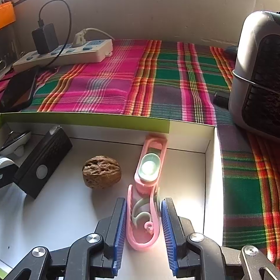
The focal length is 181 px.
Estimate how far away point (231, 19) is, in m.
0.29
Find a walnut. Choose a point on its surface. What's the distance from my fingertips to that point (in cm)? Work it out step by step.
Where the fingertips would meet: pixel (144, 208), depth ≈ 12.9 cm
Walnut: pixel (101, 171), depth ≈ 12.6 cm
Ahead = object depth - fingertip depth = 12.6 - 12.9 = -0.3 cm
Right of the fingertips ≈ -3.1 cm
Down from the fingertips ≈ -2.7 cm
Total distance = √(ahead² + right² + down²) = √((-0.3)² + (-3.1)² + (-2.7)²) = 4.1 cm
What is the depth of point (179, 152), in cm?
15.9
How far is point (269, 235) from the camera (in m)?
0.11
